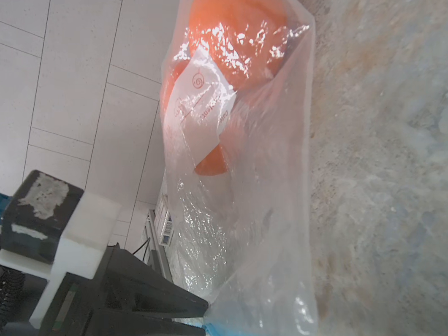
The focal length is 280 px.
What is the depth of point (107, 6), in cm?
60.8
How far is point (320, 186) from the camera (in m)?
0.17
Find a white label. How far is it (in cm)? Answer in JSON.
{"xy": [197, 90], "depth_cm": 24.7}
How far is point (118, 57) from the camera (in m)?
0.64
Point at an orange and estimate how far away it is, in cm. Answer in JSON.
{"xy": [237, 20], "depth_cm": 21.8}
